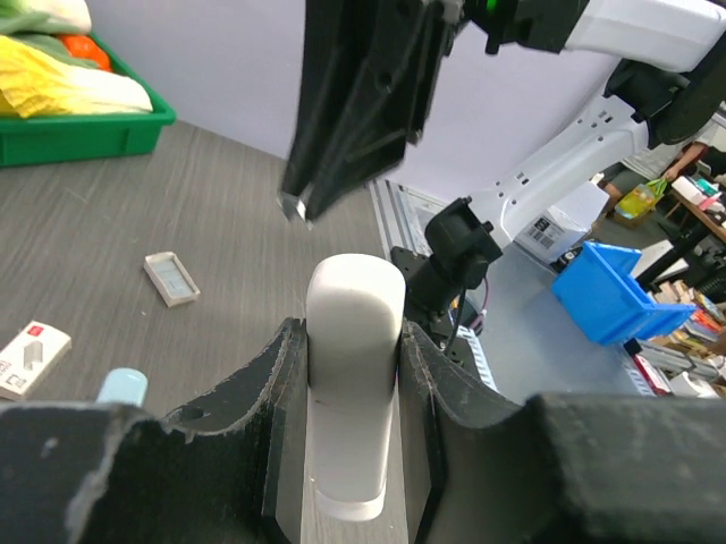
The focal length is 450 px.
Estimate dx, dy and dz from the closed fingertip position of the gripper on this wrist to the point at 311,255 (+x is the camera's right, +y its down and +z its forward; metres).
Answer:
(-0.065, -0.043, 0.431)

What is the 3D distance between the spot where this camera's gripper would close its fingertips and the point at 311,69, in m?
0.150

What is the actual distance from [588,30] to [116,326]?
0.452 meters

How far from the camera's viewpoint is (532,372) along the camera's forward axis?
2.063ft

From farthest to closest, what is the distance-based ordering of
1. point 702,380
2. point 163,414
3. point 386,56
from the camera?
1. point 702,380
2. point 163,414
3. point 386,56

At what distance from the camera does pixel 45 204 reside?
43.5 centimetres

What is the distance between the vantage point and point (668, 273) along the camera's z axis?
303.3 cm

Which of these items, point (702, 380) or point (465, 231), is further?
point (702, 380)

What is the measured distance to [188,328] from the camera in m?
0.415

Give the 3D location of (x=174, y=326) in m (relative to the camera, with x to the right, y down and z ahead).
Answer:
(-0.175, 0.048, 0.408)

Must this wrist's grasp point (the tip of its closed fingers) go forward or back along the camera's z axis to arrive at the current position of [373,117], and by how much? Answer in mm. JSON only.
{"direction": "forward", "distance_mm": 79}

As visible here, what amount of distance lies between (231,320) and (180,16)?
445 mm

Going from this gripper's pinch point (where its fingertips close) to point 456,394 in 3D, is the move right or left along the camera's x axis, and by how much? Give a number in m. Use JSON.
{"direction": "right", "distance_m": 0.021}

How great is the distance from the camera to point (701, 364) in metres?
0.865

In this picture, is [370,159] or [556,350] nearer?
[370,159]

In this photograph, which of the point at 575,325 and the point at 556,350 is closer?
the point at 556,350

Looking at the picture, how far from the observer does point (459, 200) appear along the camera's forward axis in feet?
1.748

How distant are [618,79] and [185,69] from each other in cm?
56.9

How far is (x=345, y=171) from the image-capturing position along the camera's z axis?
239 mm

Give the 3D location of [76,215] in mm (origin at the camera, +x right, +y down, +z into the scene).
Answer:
(-288, -59, 442)

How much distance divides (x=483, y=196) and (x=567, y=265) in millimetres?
398

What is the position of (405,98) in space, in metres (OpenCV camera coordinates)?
(0.023, -0.097, 0.243)

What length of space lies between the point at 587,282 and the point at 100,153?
2.503 ft

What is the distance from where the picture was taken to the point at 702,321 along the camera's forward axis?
2194 mm

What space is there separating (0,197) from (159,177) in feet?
0.541

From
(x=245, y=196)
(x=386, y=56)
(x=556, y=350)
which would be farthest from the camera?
(x=556, y=350)

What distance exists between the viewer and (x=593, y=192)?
82.9cm
